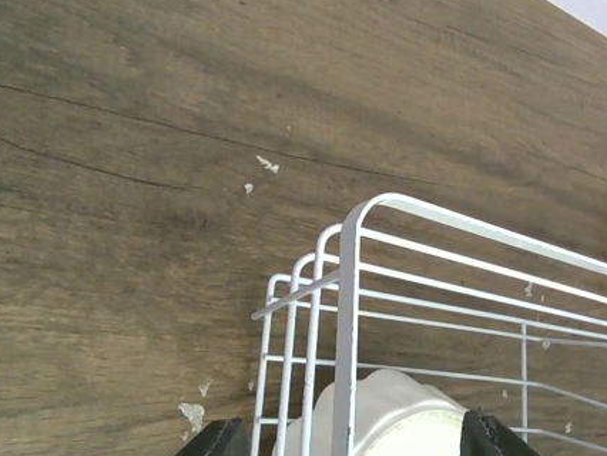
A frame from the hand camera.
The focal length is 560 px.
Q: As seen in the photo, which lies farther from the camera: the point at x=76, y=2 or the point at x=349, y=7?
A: In this photo, of the point at x=76, y=2 and the point at x=349, y=7, the more distant one is the point at x=349, y=7.
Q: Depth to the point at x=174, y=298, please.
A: The point at x=174, y=298 has a depth from the camera of 10.9 inches.
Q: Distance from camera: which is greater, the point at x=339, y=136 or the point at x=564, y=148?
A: From the camera's viewpoint, the farther of the point at x=339, y=136 and the point at x=564, y=148 is the point at x=564, y=148.
